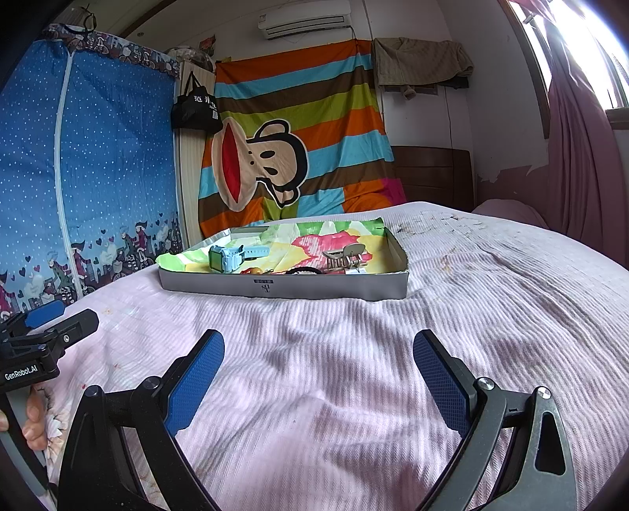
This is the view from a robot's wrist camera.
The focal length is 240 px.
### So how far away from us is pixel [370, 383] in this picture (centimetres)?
15.5 cm

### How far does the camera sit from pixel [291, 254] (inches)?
16.9 in

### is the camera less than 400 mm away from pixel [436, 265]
yes

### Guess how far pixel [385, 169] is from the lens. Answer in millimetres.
1458 mm

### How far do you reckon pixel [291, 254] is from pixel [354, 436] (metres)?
0.338 m

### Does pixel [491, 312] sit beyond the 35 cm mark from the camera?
no

